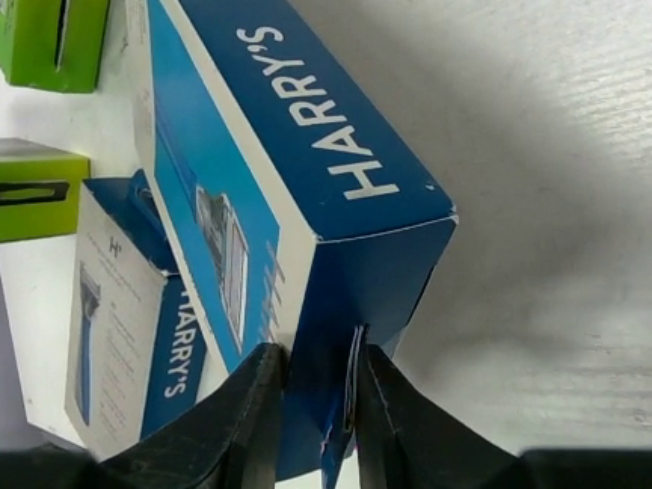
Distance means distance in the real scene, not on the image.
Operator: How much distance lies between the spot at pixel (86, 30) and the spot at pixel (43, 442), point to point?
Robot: 21.1 in
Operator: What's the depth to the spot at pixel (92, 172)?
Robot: 16.7 in
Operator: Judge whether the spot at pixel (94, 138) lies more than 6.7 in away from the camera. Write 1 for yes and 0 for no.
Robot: 1
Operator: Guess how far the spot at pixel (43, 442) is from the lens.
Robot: 27.6 in
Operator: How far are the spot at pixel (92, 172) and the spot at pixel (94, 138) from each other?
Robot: 1.0 in
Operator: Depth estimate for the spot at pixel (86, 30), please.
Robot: 14.5 in
